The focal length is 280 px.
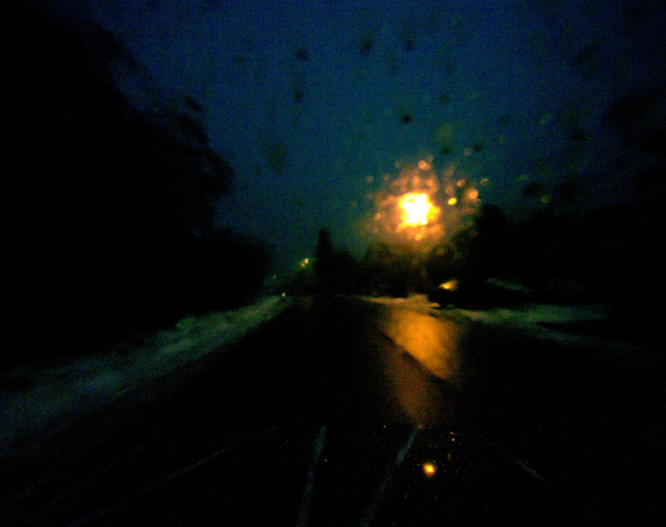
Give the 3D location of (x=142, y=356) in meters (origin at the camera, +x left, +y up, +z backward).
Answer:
(4.32, -2.10, -6.10)

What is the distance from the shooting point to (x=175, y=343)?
743 centimetres

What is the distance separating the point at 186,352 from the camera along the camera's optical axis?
6601 mm

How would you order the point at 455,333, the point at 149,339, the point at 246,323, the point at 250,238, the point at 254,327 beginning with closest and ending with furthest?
the point at 149,339 < the point at 455,333 < the point at 254,327 < the point at 246,323 < the point at 250,238

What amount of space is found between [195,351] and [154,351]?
38.8 inches

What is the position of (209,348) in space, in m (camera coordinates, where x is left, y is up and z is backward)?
(3.17, -2.17, -6.96)

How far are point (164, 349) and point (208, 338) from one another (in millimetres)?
1508

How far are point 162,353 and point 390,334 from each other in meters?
6.11

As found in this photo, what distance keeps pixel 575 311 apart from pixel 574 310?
48 centimetres

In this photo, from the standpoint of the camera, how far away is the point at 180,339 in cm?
786

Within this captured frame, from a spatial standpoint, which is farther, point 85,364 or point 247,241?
point 247,241

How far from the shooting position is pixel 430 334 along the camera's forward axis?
836 centimetres

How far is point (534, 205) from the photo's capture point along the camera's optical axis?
117 cm

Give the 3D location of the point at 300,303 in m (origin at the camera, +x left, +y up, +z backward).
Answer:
(3.12, -3.77, -26.52)

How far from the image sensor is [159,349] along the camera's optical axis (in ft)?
22.1

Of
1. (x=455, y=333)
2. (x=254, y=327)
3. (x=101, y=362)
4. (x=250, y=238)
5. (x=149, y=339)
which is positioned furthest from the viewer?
(x=250, y=238)

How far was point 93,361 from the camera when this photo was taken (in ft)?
19.0

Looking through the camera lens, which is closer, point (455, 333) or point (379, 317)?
point (455, 333)

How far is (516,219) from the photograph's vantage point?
3.73 ft

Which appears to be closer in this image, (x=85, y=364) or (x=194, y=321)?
(x=85, y=364)

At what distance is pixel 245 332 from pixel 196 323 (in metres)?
2.57

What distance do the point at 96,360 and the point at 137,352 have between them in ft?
2.54

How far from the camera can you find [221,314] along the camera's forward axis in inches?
546
